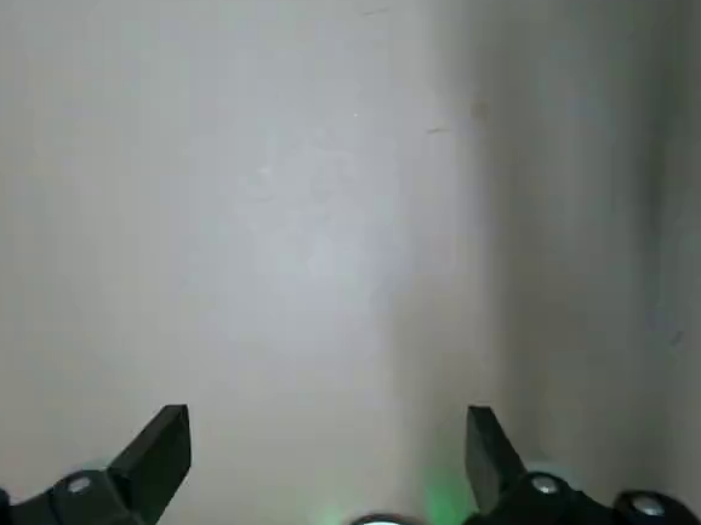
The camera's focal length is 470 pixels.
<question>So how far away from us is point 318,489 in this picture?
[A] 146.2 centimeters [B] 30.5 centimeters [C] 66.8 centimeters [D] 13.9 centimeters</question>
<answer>[C]</answer>
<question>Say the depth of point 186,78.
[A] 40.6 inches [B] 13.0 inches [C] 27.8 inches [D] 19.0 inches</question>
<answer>[D]</answer>
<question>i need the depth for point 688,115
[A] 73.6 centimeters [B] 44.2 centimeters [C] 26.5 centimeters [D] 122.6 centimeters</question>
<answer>[B]</answer>
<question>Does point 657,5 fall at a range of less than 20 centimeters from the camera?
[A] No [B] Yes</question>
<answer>[A]</answer>
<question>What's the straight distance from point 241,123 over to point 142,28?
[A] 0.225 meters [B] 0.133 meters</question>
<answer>[B]</answer>
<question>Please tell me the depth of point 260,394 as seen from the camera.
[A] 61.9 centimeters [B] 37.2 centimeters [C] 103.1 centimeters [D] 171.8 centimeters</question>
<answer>[A]</answer>
